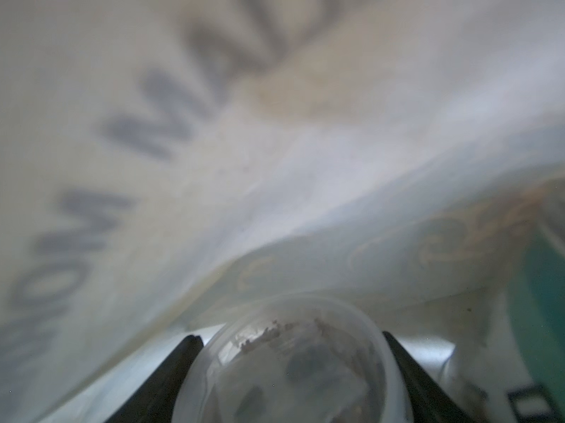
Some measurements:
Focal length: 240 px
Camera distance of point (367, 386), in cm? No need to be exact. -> 8cm.
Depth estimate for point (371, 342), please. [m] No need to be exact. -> 0.08m.
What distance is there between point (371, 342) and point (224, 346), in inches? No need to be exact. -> 2in.
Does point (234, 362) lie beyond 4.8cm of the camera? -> Yes.
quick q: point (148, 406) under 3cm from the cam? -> No.
